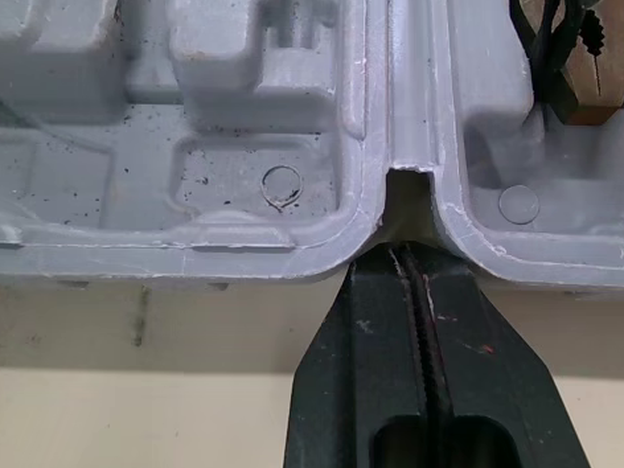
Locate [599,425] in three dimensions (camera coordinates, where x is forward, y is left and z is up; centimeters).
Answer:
(9.4, -5.4, -3.6)

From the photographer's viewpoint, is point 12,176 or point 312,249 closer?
point 312,249

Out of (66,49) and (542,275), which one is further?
(66,49)

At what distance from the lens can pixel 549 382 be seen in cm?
6.1

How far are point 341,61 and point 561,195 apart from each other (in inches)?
2.04

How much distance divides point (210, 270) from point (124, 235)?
0.016m

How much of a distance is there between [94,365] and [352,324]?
0.057m

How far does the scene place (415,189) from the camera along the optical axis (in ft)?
0.280

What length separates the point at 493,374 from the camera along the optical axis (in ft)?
0.199

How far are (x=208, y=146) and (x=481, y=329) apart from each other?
2.68 inches

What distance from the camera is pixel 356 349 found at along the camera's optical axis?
66 millimetres

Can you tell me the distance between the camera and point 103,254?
0.274ft

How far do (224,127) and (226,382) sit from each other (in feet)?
0.168

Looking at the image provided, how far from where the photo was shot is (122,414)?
9.9cm

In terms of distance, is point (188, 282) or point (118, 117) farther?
point (118, 117)

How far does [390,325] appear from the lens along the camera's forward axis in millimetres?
69

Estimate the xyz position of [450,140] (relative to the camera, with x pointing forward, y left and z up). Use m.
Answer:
(0.083, -0.023, 0.015)

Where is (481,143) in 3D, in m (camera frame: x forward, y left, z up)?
(0.095, -0.032, 0.017)

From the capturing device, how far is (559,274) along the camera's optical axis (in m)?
0.077

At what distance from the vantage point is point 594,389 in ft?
0.313

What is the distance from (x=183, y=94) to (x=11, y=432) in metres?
0.070
